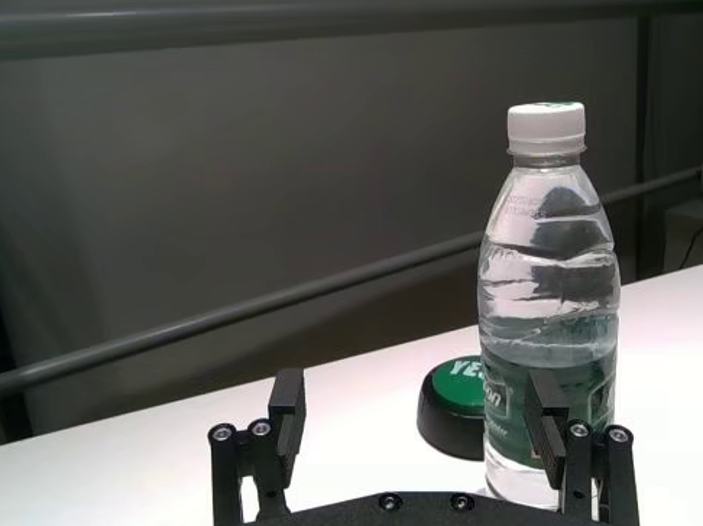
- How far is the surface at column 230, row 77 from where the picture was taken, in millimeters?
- 808 mm, roughly.
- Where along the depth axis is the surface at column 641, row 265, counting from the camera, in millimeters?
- It's 1360 mm away.
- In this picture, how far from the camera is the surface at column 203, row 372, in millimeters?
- Somewhere near 927 mm.
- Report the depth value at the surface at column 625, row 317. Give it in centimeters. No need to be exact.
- 51 cm.
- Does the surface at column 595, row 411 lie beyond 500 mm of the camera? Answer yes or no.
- no
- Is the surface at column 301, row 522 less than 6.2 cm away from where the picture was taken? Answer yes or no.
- no
